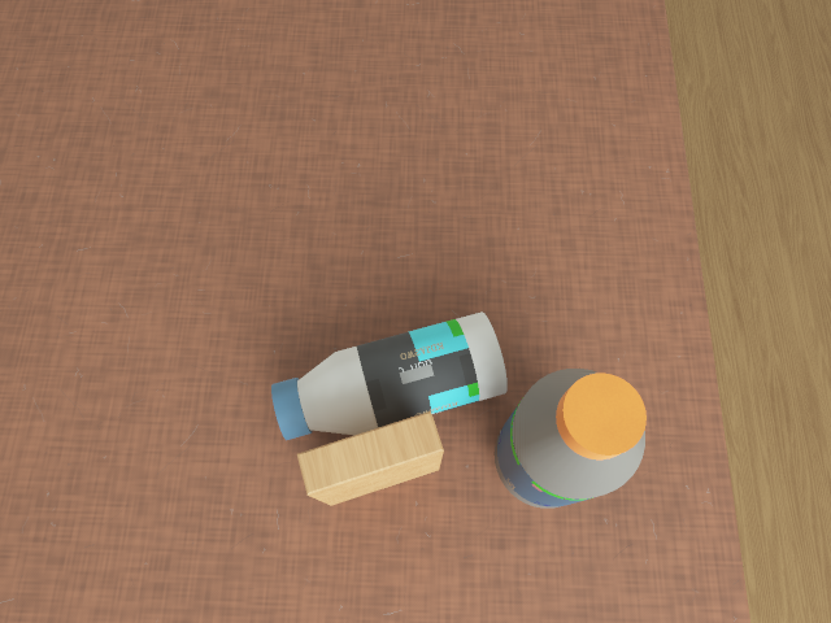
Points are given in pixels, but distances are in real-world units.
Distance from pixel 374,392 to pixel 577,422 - 0.115 m
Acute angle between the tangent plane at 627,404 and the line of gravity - 90°
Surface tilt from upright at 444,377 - 63°
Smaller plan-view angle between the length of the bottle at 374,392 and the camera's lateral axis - 16°
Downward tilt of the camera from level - 70°
